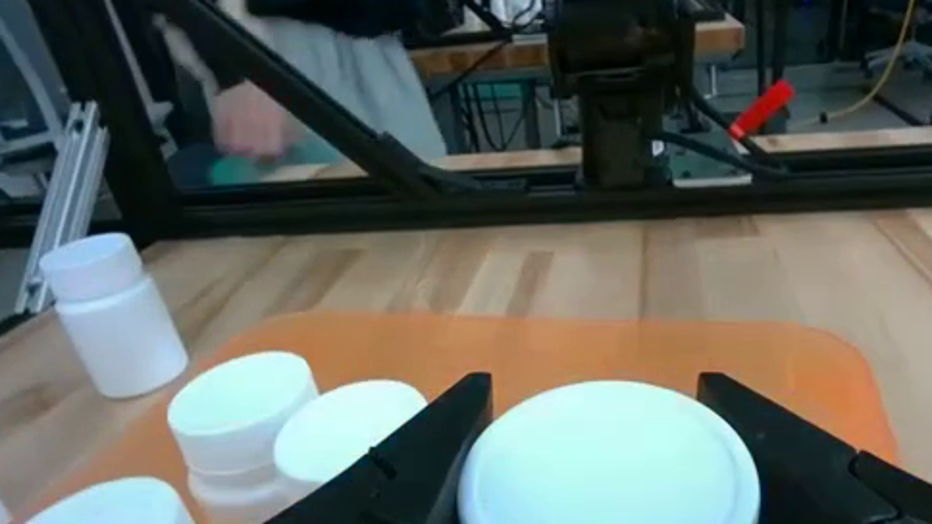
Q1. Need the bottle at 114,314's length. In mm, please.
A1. 75mm

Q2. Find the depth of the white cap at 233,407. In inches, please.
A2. 6.0in

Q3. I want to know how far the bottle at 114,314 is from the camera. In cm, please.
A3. 27.7cm

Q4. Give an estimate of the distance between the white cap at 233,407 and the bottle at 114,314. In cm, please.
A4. 17.3cm

